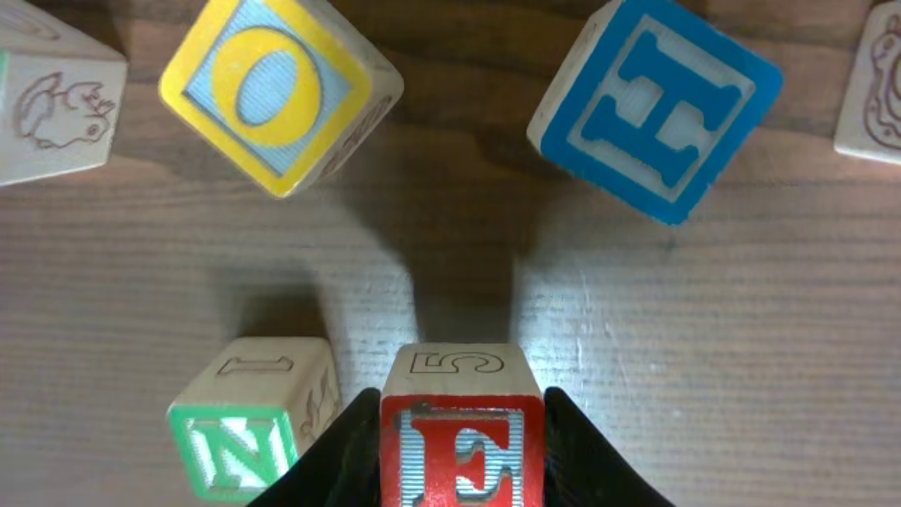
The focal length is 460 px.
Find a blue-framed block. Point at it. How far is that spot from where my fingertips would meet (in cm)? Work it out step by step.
Where the fingertips would meet: at (449, 416), depth ≈ 9.5 cm
Blue-framed block: at (673, 92), depth ≈ 7.5 cm
Forward = object depth - fingertip depth = 7.5 - 9.5 = -2.0 cm
Right of the fingertips ≈ 3.7 cm
Down from the fingertips ≈ -6.0 cm
Total distance = √(forward² + right² + down²) = √((-2.0)² + 3.7² + (-6.0)²) = 7.3 cm
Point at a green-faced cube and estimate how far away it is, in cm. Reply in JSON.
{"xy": [258, 406], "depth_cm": 10.6}
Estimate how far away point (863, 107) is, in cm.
9.5
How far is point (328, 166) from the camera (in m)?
0.097
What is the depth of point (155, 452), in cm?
15.2
